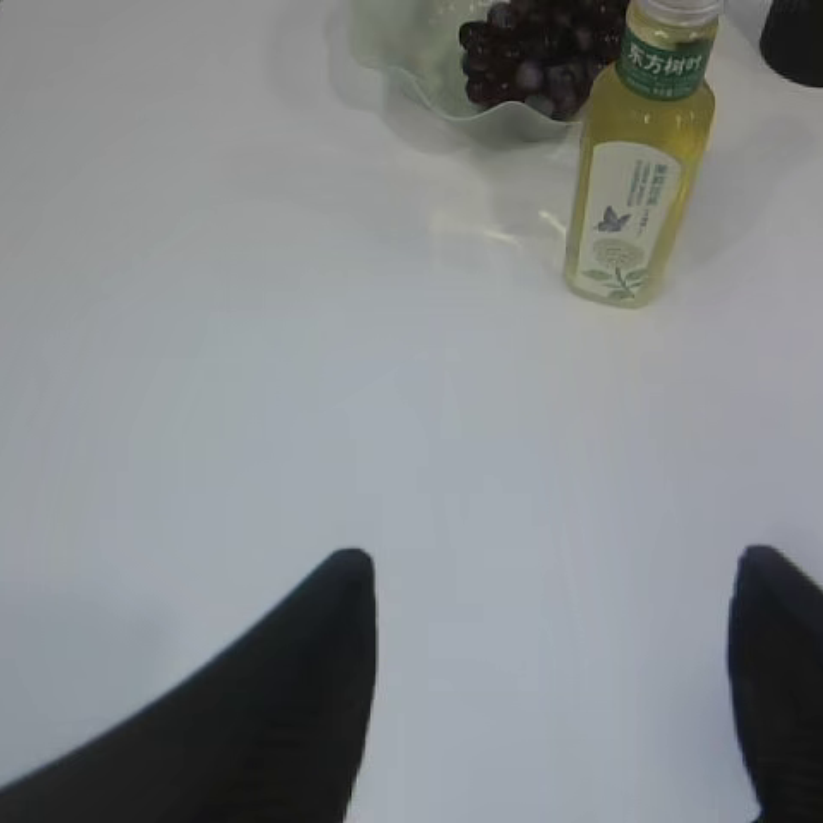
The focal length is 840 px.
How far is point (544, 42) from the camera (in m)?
0.47
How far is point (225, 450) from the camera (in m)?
0.41
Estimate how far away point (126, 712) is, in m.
0.35
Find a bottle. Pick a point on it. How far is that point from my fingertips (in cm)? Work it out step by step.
Where the fingertips would meet: at (554, 605), depth ≈ 12.0 cm
Bottle: at (650, 110), depth ≈ 35.0 cm
Ahead = object depth - fingertip depth = 35.0 - 12.0 = 23.0 cm
Right of the fingertips ≈ 4.4 cm
Down from the fingertips ≈ -14.4 cm
Straight-line distance = sqrt(ahead^2 + right^2 + down^2) = sqrt(23.0^2 + 4.4^2 + (-14.4)^2) = 27.5 cm
